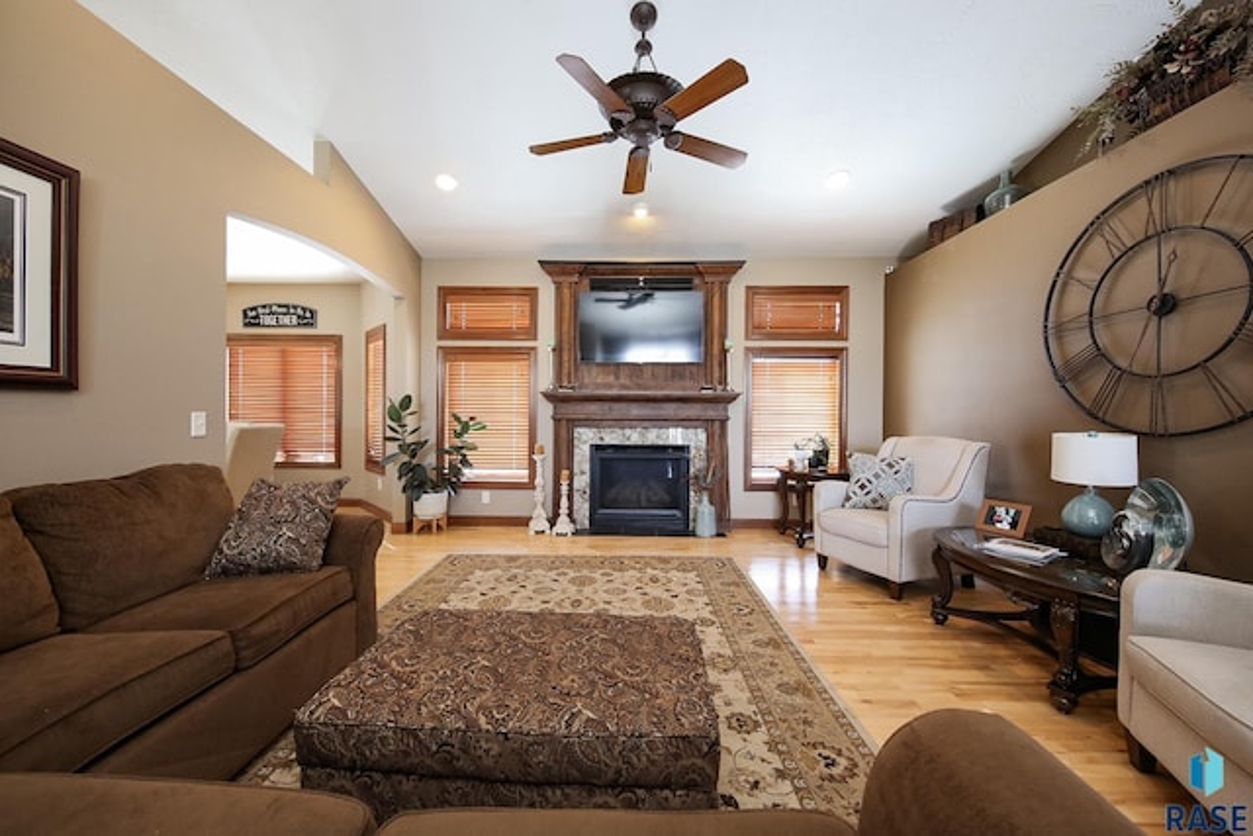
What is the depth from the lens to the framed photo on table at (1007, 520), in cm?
286.0
